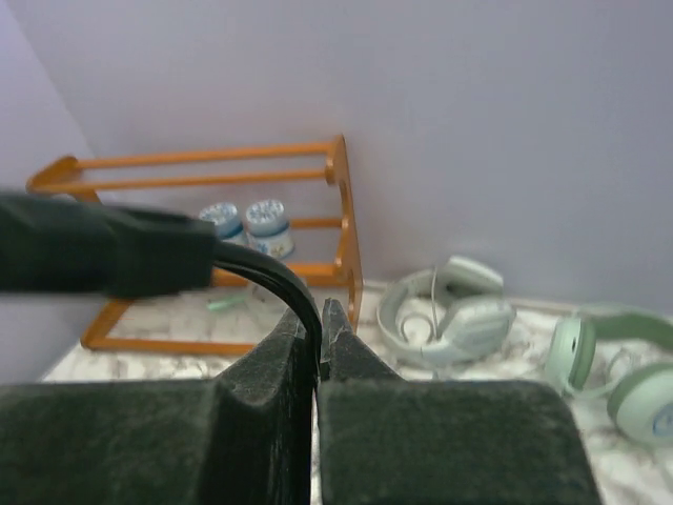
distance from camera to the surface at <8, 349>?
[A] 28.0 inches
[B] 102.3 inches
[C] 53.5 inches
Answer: [A]
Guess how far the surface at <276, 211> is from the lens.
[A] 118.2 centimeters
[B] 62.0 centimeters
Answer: [B]
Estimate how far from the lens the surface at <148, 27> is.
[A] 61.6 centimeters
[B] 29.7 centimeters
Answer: [A]
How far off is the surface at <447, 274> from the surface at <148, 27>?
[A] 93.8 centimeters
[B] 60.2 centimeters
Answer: [B]
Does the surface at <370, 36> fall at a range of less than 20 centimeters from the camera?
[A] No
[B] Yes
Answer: [A]
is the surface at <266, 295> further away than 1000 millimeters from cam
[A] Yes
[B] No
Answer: [B]
